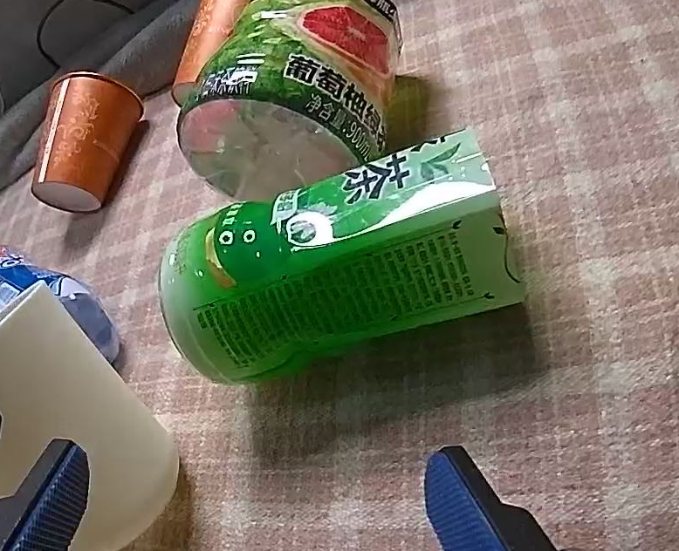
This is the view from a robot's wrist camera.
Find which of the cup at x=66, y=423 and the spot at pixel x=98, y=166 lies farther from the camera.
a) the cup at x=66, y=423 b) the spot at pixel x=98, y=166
b
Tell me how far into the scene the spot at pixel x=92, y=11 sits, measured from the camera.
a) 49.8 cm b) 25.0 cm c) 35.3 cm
c
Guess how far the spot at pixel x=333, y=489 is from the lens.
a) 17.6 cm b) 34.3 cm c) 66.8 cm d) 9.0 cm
a
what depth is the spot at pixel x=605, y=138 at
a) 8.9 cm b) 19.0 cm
b
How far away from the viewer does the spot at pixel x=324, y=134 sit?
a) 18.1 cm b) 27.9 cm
a
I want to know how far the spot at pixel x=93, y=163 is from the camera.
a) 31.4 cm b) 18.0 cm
a
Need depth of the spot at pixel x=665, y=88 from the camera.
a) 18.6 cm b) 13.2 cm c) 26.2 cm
a
